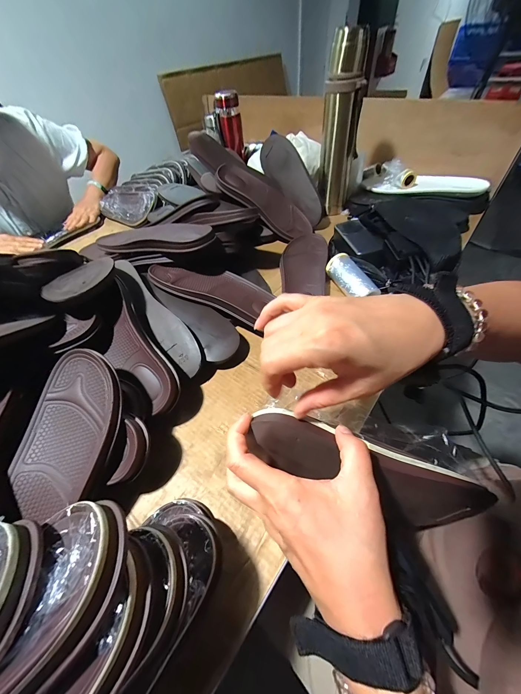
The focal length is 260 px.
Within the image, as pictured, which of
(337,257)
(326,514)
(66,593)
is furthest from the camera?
(337,257)

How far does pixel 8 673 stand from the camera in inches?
4.71

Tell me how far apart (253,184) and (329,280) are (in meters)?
0.316

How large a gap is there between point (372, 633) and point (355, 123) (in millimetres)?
811

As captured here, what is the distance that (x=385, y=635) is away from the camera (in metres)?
0.146

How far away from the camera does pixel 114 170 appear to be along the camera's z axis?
919 millimetres

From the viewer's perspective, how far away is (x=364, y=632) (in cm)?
15.1

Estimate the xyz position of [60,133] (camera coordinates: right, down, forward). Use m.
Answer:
(-0.607, -0.647, 0.785)

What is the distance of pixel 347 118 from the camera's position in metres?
0.572

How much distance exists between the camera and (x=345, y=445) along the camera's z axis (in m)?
0.204

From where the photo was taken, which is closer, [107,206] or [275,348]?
[275,348]

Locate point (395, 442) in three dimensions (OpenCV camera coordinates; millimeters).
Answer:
(126, 89, 240)

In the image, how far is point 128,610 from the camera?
141 millimetres

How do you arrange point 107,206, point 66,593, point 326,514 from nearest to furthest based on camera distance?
point 66,593, point 326,514, point 107,206

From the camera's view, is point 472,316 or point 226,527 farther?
point 226,527

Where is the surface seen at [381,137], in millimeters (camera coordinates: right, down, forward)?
(335, -579, 714)

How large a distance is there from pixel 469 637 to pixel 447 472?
13.2cm

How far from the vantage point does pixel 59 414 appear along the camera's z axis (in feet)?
0.951

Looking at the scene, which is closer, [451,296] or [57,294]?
[451,296]

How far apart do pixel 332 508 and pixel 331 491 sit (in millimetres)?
11

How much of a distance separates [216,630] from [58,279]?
0.448 meters

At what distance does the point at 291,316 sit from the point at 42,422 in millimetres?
300

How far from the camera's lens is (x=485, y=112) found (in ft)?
1.689
